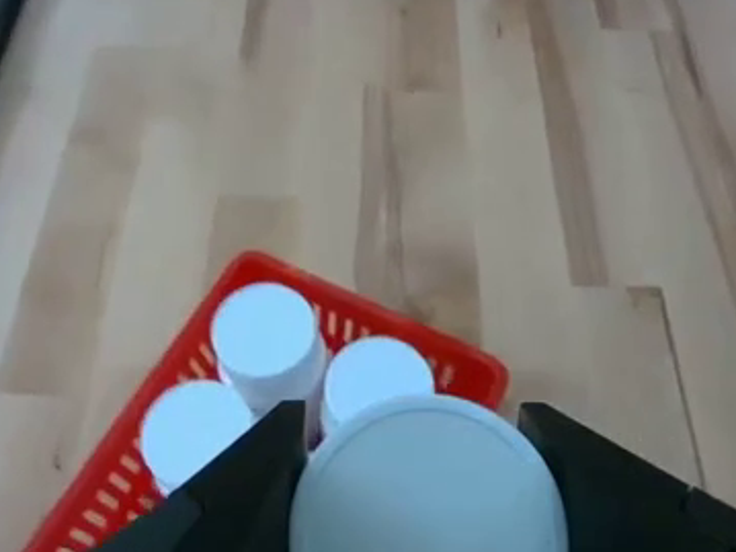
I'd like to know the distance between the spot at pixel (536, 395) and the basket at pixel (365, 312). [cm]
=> 9.5
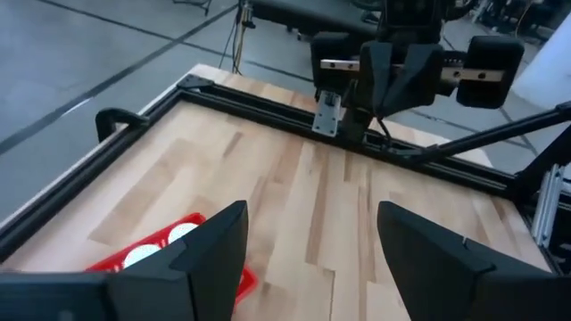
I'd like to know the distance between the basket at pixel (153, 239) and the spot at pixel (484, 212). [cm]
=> 57.3
